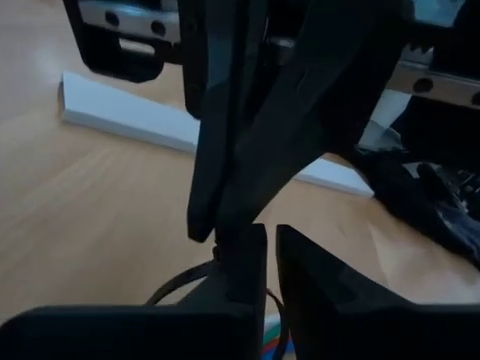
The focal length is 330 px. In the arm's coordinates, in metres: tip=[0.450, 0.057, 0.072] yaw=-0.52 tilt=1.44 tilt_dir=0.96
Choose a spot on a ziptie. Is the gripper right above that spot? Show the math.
Ziptie: pixel (183, 283)
Where the gripper would land: (177, 348)
Error right in the image: about -0.008 m
Error up in the image: about 0.021 m
Image right, in the arm's axes = (cos(yaw), sin(yaw)) = (cos(-0.52), sin(-0.52)) = (0.868, -0.497)
Image up, in the arm's axes = (-sin(yaw), cos(yaw)) = (0.497, 0.868)
Move = error right * image right + error up * image up = -0.008 * (0.868, -0.497) + 0.021 * (0.497, 0.868) = (0.003, 0.022) m
Goal = tip + move = (0.450, 0.057) + (0.003, 0.022) = (0.453, 0.079) m
Length of the move = sqrt(0.003^2 + 0.022^2) = 0.022 m
Lined up (within 0.02 m)? 0.022 >= 0.02, so no
